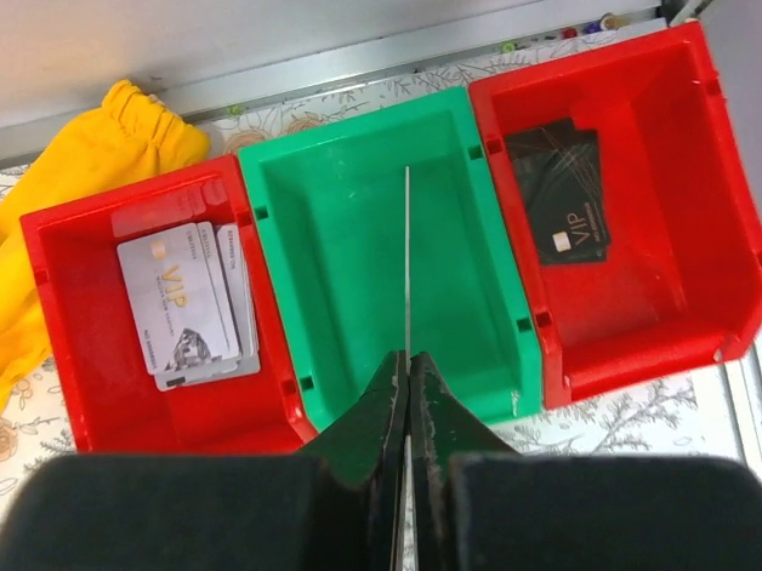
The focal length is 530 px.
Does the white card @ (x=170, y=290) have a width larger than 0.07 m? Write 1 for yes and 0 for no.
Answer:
0
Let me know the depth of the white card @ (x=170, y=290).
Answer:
about 32.8 cm
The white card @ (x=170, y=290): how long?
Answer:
about 8.6 cm
